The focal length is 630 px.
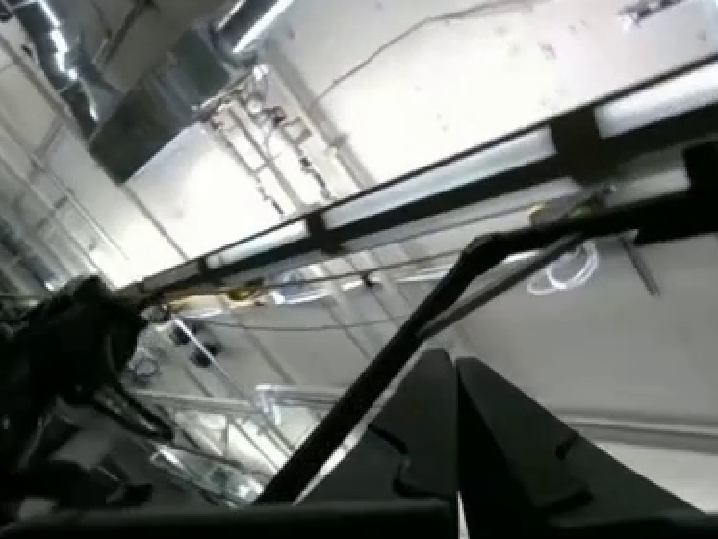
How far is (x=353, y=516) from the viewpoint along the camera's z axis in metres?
0.037

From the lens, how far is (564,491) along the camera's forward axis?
0.061 metres

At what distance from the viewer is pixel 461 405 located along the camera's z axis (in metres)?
0.086

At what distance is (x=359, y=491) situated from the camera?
0.203 feet

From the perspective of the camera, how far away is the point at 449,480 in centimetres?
6.4

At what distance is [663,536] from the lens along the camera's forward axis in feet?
0.129

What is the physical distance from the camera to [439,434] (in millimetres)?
74
